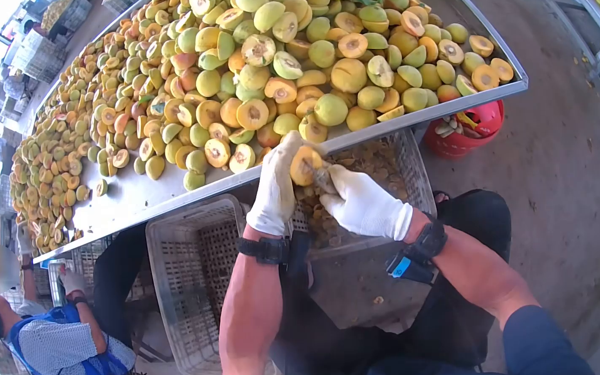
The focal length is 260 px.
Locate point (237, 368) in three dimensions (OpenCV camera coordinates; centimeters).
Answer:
(-8.3, 24.1, 27.6)

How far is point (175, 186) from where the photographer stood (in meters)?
0.570

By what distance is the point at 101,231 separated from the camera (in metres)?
0.604

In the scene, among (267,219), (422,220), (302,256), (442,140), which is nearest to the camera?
(422,220)

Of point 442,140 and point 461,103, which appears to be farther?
point 442,140

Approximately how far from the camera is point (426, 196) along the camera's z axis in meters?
0.542

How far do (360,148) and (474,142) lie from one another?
0.359 metres

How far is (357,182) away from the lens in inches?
12.96

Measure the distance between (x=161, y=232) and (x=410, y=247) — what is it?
0.744 metres

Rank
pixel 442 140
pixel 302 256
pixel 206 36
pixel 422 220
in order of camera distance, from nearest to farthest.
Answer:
pixel 422 220 < pixel 302 256 < pixel 206 36 < pixel 442 140

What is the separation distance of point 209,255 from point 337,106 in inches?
29.35

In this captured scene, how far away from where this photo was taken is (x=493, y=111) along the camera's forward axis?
19.82 inches

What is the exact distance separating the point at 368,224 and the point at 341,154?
0.552 m

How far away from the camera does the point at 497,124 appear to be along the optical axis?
0.493m

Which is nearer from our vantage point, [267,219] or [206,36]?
[267,219]

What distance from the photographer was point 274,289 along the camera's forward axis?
0.352 meters

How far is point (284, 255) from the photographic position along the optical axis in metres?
0.371

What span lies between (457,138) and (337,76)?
1.419 feet

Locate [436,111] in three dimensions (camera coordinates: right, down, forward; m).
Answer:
(0.233, -0.129, 0.386)

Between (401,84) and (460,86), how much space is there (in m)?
0.122

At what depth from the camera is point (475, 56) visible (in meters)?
0.401

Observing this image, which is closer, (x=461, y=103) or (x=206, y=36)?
(x=461, y=103)

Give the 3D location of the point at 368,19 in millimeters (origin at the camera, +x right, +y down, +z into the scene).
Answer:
(145, -350, 444)
